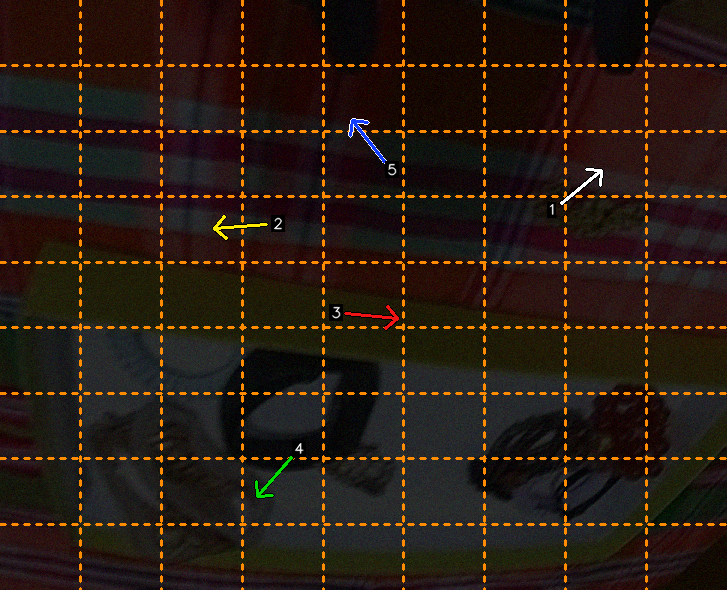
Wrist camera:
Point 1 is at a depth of 20 cm.
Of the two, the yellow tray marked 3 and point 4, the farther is point 4.
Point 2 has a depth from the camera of 20 cm.
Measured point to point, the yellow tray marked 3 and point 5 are 7 cm apart.
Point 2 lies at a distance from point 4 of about 14 cm.
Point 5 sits 18 cm from the camera.
